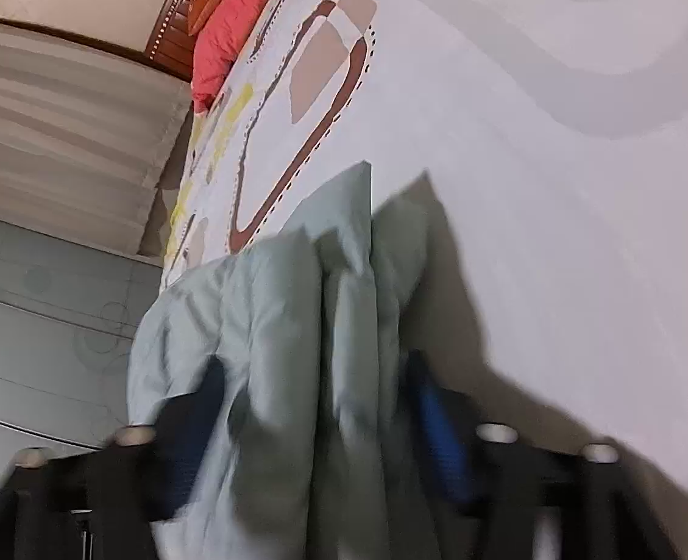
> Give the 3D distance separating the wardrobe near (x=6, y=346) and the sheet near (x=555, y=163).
They're about 2456 millimeters apart.
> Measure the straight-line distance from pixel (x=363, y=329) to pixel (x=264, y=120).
Around 363 millimeters.
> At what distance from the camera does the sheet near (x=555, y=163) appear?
It's 97 millimeters away.
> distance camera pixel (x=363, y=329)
It's about 103 millimeters away.
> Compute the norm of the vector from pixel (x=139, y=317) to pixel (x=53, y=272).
Close to 693 millimeters.
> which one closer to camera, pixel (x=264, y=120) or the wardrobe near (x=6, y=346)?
Pixel (x=264, y=120), by the look of it.
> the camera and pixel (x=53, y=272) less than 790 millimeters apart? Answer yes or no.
no
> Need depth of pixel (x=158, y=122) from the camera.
The depth is 1611 millimeters.
